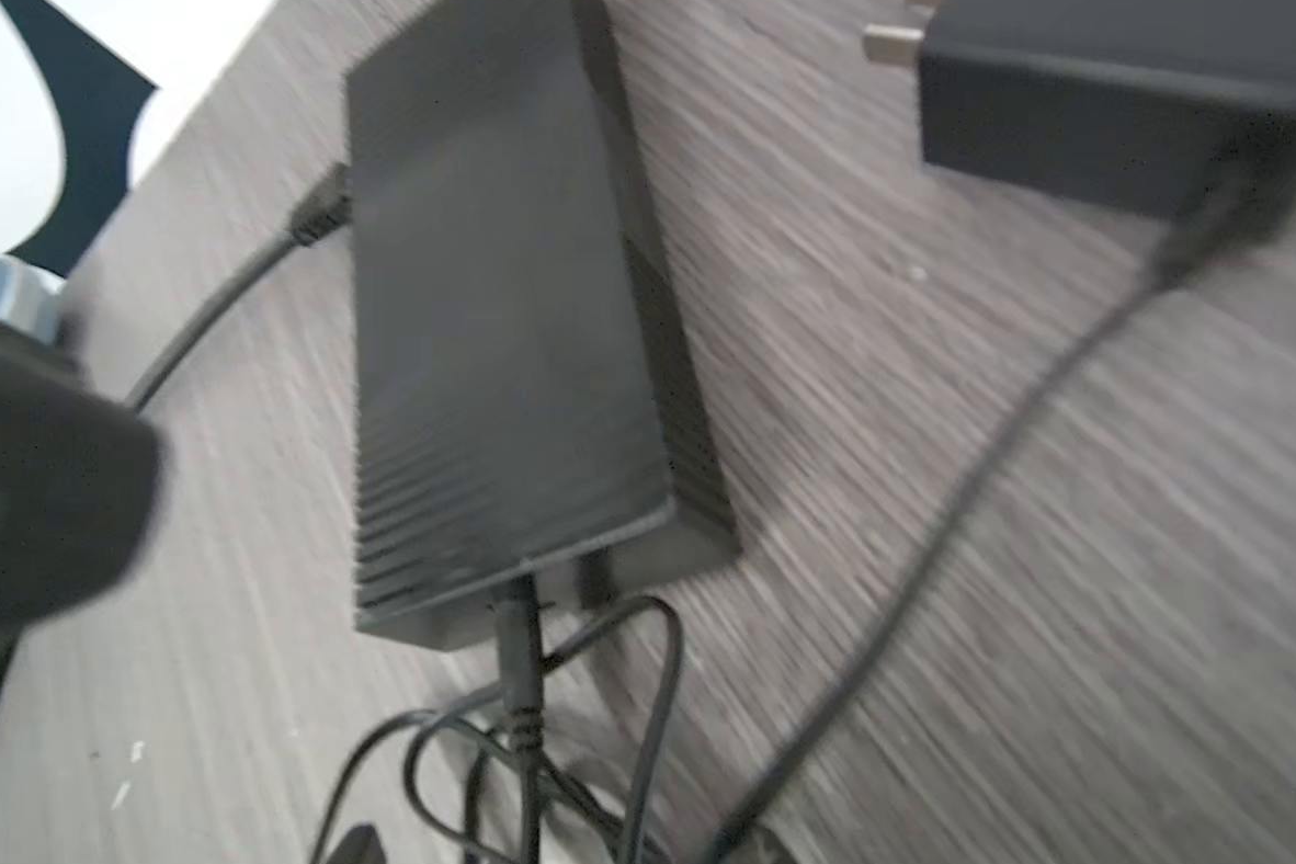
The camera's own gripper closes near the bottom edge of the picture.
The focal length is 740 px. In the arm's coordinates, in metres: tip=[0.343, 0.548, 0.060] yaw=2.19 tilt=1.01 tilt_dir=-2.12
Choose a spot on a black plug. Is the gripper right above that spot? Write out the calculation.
Black plug: pixel (1151, 42)
Spot straight below the gripper: (648, 849)
Gap right in the picture ~ 0.087 m
Gap up in the picture ~ 0.090 m
Picture right, in the arm's axes = (cos(yaw), sin(yaw)) = (cos(2.19), sin(2.19)) = (-0.580, 0.814)
Picture up, in the arm's axes = (-sin(yaw), cos(yaw)) = (-0.814, -0.580)
Move = gap right * picture right + gap up * picture up = 0.087 * (-0.580, 0.814) + 0.090 * (-0.814, -0.580) = (-0.124, 0.019) m
Target = tip + move = (0.343, 0.548) + (-0.124, 0.019) = (0.219, 0.567) m
Length of the move = sqrt((-0.124)**2 + 0.019**2) = 0.125 m
Lined up (within 0.02 m)? 0.125 >= 0.02, so no
